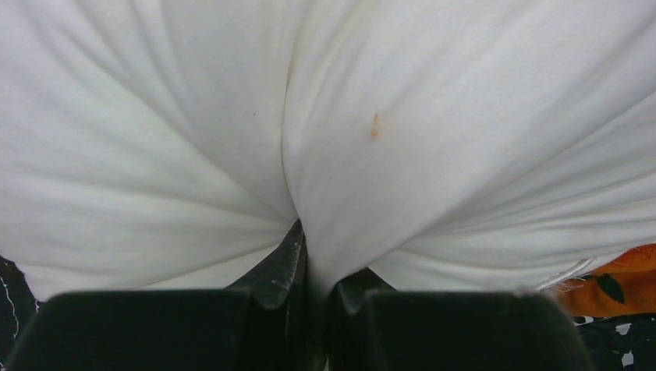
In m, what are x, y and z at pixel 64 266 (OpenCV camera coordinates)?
(-0.141, 0.043, 0.175)

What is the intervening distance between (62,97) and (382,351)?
0.203m

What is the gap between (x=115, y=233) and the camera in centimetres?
16.6

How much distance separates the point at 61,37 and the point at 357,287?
191 millimetres

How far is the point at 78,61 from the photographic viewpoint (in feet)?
0.544

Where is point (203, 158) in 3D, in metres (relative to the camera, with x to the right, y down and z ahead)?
(-0.060, -0.013, 0.163)

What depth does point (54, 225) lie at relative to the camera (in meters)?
0.169

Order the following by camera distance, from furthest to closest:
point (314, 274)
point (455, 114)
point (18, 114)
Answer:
point (18, 114) > point (455, 114) > point (314, 274)

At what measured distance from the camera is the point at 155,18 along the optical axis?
0.158m

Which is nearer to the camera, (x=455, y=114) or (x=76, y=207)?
(x=455, y=114)

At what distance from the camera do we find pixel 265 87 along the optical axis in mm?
161

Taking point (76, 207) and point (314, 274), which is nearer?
point (314, 274)

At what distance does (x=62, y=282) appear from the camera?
0.176 meters

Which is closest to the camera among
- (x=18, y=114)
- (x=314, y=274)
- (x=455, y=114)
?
(x=314, y=274)

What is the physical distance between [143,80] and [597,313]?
40.2 centimetres

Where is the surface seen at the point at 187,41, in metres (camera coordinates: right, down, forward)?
(-0.067, -0.069, 0.160)

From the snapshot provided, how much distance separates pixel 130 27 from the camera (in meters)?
0.161

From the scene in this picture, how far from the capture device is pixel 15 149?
16.7 centimetres

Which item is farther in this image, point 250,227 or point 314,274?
point 250,227

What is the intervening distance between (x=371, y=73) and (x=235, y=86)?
0.212 feet

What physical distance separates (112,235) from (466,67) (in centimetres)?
18.6

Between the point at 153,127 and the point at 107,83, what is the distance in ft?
0.111

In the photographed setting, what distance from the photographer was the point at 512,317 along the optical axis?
1.28 inches
